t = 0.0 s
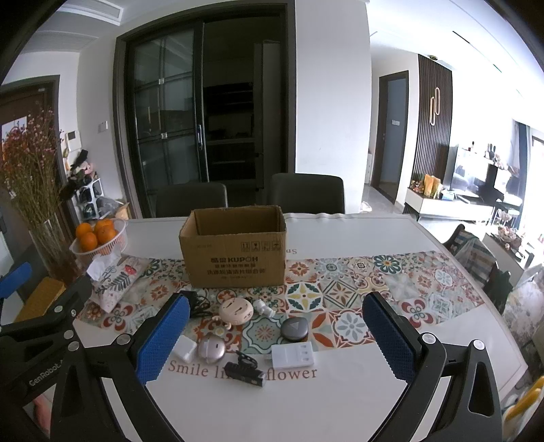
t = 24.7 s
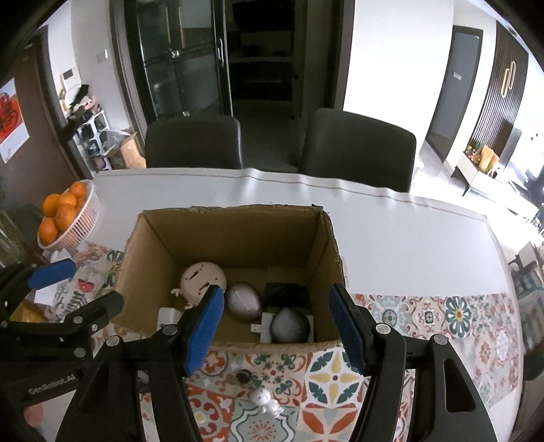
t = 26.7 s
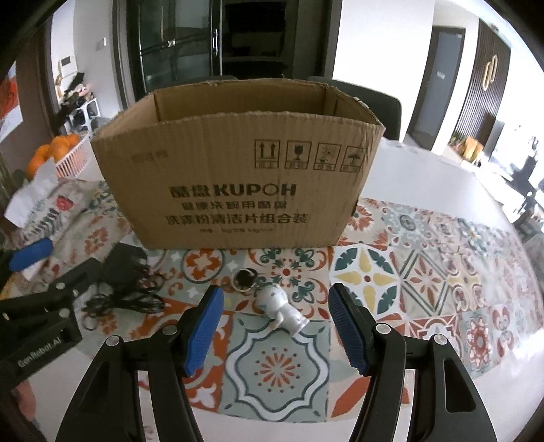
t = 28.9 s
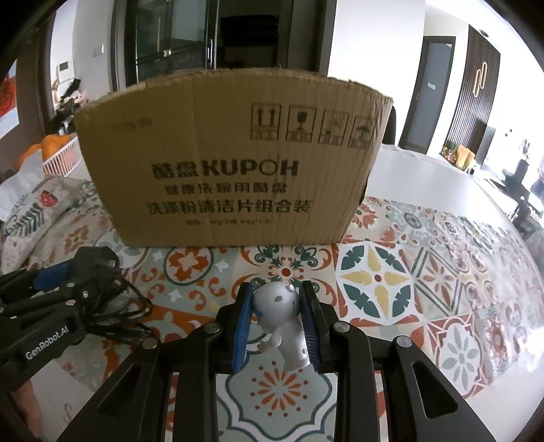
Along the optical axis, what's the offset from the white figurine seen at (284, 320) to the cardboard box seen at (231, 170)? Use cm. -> 4.2
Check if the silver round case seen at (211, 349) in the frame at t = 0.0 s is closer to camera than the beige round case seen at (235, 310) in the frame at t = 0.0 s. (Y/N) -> Y
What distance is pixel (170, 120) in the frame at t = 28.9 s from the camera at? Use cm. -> 10.3
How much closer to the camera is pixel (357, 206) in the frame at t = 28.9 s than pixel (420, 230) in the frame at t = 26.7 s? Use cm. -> 9.8
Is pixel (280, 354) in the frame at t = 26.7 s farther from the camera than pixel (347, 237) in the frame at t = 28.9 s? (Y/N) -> N
